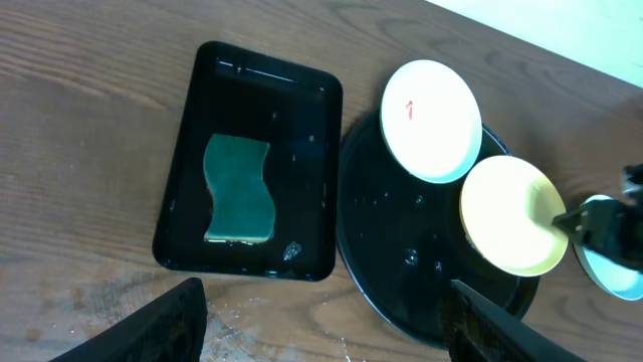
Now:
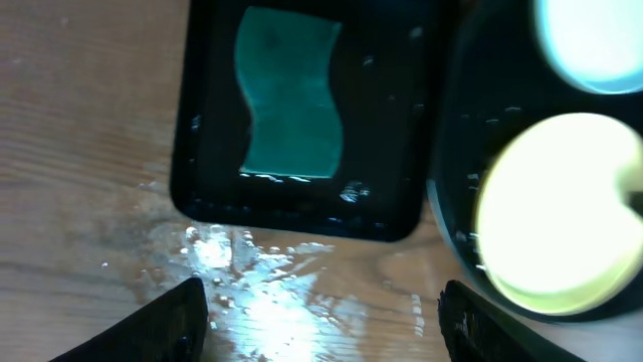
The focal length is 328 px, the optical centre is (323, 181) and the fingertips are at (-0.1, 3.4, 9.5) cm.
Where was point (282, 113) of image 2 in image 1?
[235, 197]
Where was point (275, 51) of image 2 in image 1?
[229, 159]
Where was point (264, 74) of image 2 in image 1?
[222, 173]
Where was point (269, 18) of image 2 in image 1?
[226, 140]
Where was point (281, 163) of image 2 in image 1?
[234, 229]
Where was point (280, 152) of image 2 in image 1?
[233, 222]
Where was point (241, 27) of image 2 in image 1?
[208, 145]
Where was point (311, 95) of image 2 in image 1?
[254, 185]
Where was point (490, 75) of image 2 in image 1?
[369, 174]
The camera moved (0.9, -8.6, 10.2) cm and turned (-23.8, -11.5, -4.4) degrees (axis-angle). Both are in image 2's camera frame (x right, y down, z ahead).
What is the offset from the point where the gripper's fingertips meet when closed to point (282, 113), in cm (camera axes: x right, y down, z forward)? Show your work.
In image 1: (235, 197)
Lens distortion: small
Without the rotation = (235, 197) rotated by (23.8, 11.5, 4.4) degrees = (304, 52)
Shift in y = 52 - 113 = -61 px
Pixels from centre = 52 - 181 = -129 px
Depth = (focal length × move down - pixels from centre × move ahead) / shift = (328 × (-8.6) - (-129) × 10.2) / (-61) = (-2820.8 - (-1315.8)) / (-61) = -1505 / (-61) = 24.7 cm
Right of the camera = (x - centre x) × depth / focal length = (282 - 323) × 24.7 / 328 = -3.1 cm
Down from the camera = (y - centre y) × depth / focal length = (113 - 181) × 24.7 / 328 = -5.1 cm
From the fingertips = (right, down, depth) - fingertips = (-3.1, -5.1, 24.7) - (-0.1, 3.4, 9.5) = (-3.0, -8.5, 15.2) cm
If I closed now, would that point be between the fingertips? no
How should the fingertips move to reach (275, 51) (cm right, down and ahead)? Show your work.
In image 1: (229, 159)
Lens distortion: small
Without the rotation = (229, 159) rotated by (23.8, 11.5, 4.4) degrees = (298, 7)
Shift in y = 7 - 51 = -44 px
Pixels from centre = 7 - 181 = -174 px
Depth = (focal length × move down - pixels from centre × move ahead) / shift = (328 × (-8.6) - (-174) × 10.2) / (-44) = (-2820.8 - (-1774.8)) / (-44) = -1046 / (-44) = 23.8 cm
Right of the camera = (x - centre x) × depth / focal length = (275 - 323) × 23.8 / 328 = -3.5 cm
Down from the camera = (y - centre y) × depth / focal length = (51 - 181) × 23.8 / 328 = -9.4 cm
From the fingertips = (right, down, depth) - fingertips = (-3.5, -9.4, 23.8) - (-0.1, 3.4, 9.5) = (-3.4, -12.8, 14.3) cm
If I closed now, would that point be between the fingertips? no
